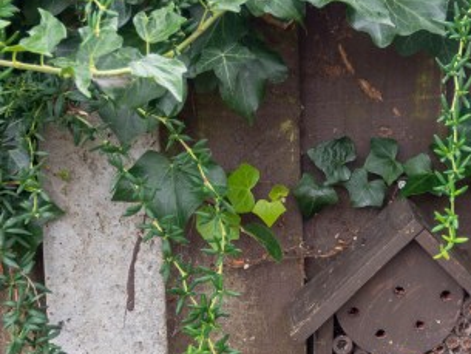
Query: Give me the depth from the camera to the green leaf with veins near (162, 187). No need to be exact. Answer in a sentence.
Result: The depth is 1.4 meters.
